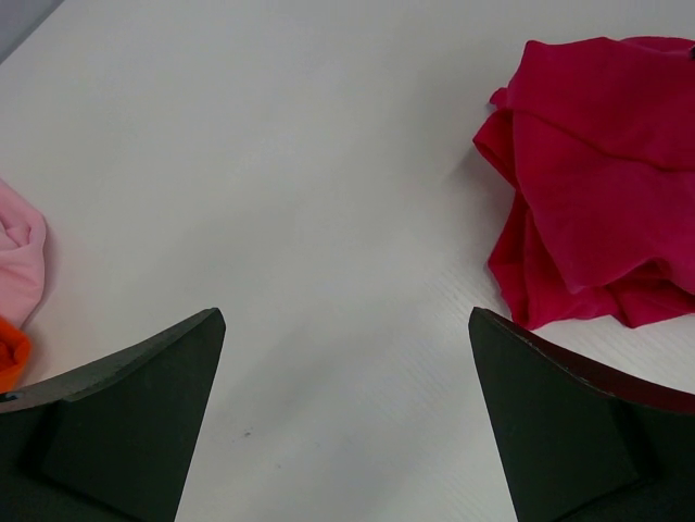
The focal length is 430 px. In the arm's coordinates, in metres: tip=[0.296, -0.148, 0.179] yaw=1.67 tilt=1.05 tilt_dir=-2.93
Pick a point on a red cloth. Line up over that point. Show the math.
Red cloth: at (590, 131)
Where the gripper would land: (393, 326)
Offset right in the image ≈ 0.124 m
Offset up in the image ≈ 0.111 m
Image right, in the arm's axes = (cos(yaw), sin(yaw)) = (cos(1.67), sin(1.67)) = (-0.099, 0.995)
Image up, in the arm's axes = (-sin(yaw), cos(yaw)) = (-0.995, -0.099)
Move = offset right × image right + offset up × image up = 0.124 × (-0.099, 0.995) + 0.111 × (-0.995, -0.099) = (-0.123, 0.112) m
New position = tip + move = (0.296, -0.148) + (-0.123, 0.112) = (0.173, -0.036) m
Distance to move = √((-0.123)² + 0.112²) = 0.166 m
Lined up before the move (within 0.02 m)? 0.166 ≥ 0.02, so no
